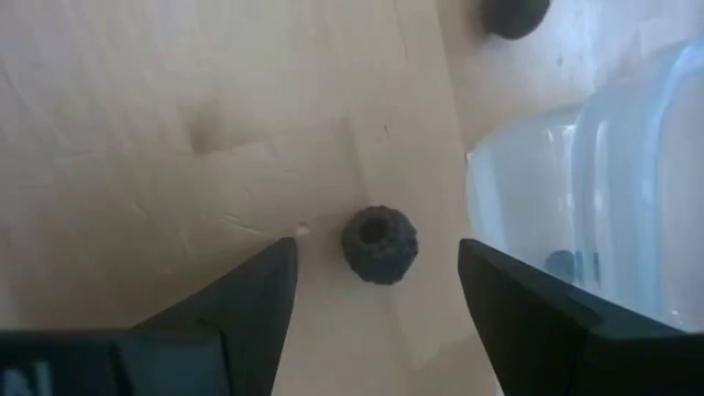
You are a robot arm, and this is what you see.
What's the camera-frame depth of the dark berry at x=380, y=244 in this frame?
11.0 cm
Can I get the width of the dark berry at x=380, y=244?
2.4 cm
